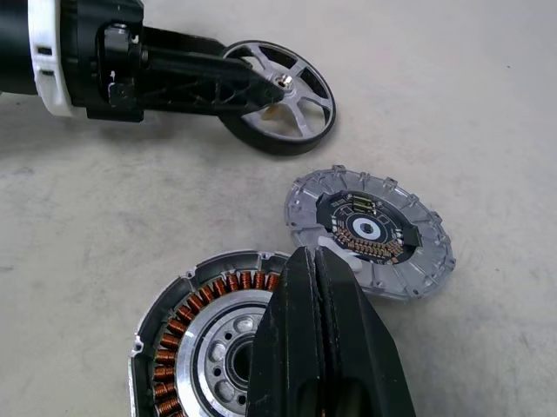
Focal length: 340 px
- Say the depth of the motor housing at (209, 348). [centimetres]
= 11.1
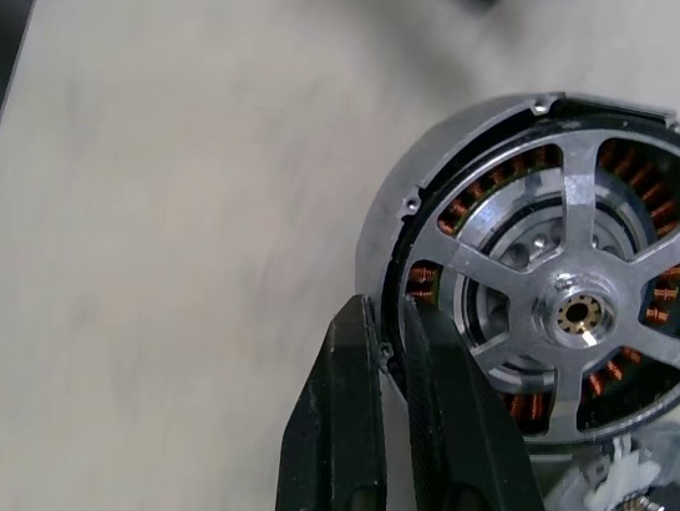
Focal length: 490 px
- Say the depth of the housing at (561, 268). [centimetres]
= 9.2
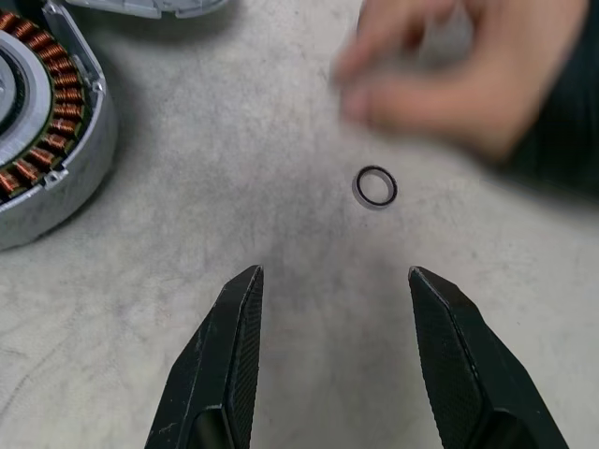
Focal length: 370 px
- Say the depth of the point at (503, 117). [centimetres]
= 14.1
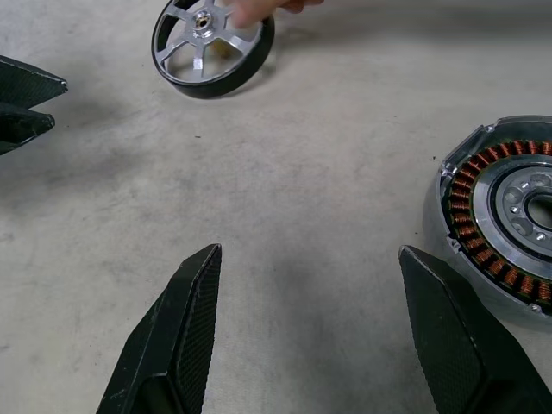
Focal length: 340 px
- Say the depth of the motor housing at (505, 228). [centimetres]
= 12.6
